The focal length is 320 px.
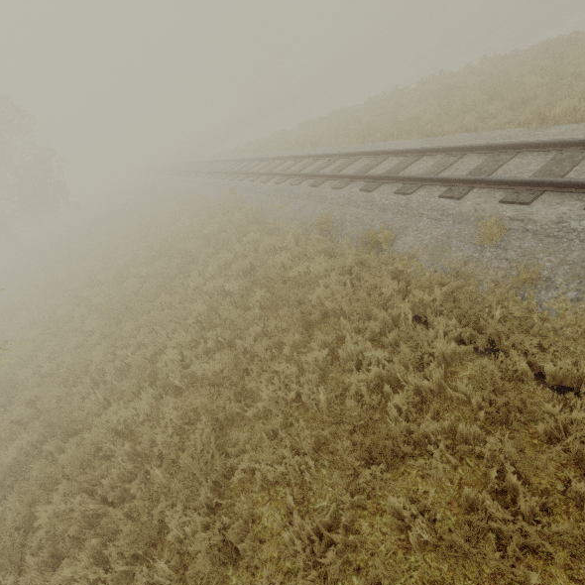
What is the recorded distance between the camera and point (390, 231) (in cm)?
654

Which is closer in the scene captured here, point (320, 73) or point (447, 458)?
point (447, 458)

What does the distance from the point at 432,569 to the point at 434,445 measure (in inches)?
45.9

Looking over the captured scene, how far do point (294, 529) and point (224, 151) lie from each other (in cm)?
2894

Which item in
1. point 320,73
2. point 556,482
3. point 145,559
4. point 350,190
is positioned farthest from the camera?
point 320,73

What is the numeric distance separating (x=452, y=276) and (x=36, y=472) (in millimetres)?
7676

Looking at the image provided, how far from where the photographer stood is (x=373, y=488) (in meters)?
3.64

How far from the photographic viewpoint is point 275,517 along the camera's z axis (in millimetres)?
3777

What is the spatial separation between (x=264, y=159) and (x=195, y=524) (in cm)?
1605

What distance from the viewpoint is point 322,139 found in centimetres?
1613

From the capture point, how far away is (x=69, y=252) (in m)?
19.0

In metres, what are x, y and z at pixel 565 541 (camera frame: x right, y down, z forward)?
(2.37, 2.17, 2.79)

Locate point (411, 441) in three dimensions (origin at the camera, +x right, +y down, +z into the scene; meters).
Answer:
(1.39, 1.75, 3.72)

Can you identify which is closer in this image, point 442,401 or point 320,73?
point 442,401

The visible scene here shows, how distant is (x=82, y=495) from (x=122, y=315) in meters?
5.71

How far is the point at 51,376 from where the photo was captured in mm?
8701

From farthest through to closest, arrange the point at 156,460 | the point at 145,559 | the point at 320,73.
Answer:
the point at 320,73, the point at 156,460, the point at 145,559

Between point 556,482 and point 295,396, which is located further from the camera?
point 295,396

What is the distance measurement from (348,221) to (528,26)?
28674mm

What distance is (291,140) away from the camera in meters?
20.6

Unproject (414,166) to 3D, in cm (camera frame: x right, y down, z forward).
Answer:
(327, -339, 865)
